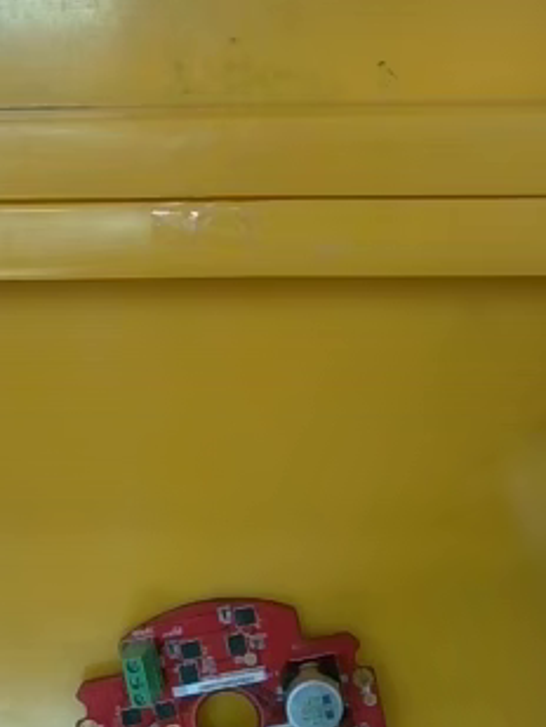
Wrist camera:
**Question:** What depth does the camera see the point at (368,48) at in centimeters? Digits only.
**Answer:** 23.9

**Question:** How far into the scene is the point at (540,714), counting from the camera in centimeters? Digits only.
**Answer:** 28.4

**Question:** Order the point at (158,645) and the point at (109,208) by distance to the camera: which is closest?
**Answer:** point at (109,208)

**Question:** I need the actual distance from the point at (60,441) to the point at (453,572), not the on-screen one. Measure in centimeters. Digits only.
**Answer:** 12.0

**Question:** Find the depth of the point at (453,572). Measure in centimeters. Digits only.
**Answer:** 27.1

